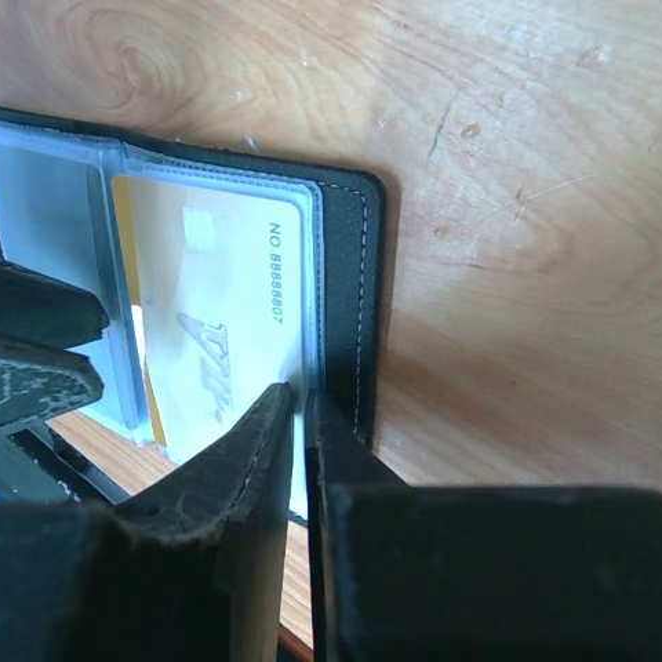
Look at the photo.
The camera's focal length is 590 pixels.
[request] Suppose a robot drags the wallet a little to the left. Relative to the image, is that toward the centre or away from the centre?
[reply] away from the centre
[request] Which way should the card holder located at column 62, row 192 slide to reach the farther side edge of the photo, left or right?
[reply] right
